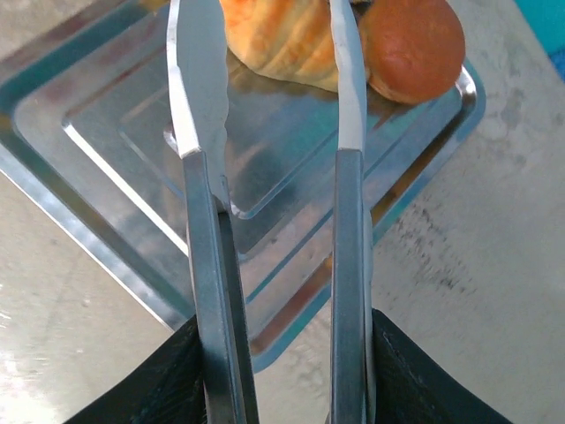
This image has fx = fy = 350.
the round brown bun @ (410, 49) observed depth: 26.4 cm
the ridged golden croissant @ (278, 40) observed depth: 22.9 cm
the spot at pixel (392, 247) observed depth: 29.8 cm
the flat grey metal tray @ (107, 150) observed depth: 22.9 cm
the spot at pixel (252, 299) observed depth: 25.5 cm
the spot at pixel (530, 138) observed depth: 36.3 cm
